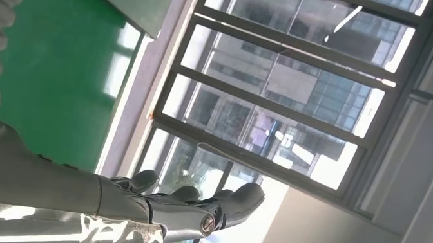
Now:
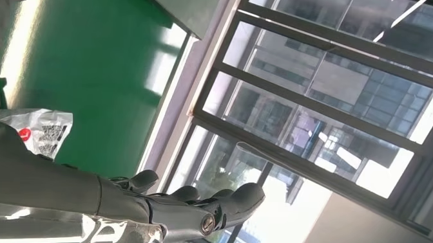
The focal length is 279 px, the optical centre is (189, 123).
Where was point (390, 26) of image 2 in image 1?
[333, 31]
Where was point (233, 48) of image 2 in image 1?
[191, 51]
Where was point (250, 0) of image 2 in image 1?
[206, 4]
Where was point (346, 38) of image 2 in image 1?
[296, 41]
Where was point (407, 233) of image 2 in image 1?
[354, 220]
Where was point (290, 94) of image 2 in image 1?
[247, 95]
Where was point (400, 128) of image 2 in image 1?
[346, 124]
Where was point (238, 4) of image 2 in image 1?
[194, 8]
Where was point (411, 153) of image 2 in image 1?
[355, 147]
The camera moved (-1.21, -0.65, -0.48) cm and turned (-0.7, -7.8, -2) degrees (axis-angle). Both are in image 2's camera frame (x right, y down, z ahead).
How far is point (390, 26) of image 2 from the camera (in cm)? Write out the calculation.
Match in image 1: (333, 31)
Lens distortion: small
Without the rotation = (333, 31) rotated by (0.7, 7.8, 2) degrees = (389, 25)
Disparity in x = 389 - 390 = -1 px, too small to triangulate
Estimated depth: about 246.3 cm
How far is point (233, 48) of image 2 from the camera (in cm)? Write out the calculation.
Match in image 1: (191, 51)
Lens distortion: small
Without the rotation = (191, 51) rotated by (0.7, 7.8, 2) degrees = (232, 47)
Disparity in x = 232 - 233 = -1 px, too small to triangulate
Estimated depth: about 303.6 cm
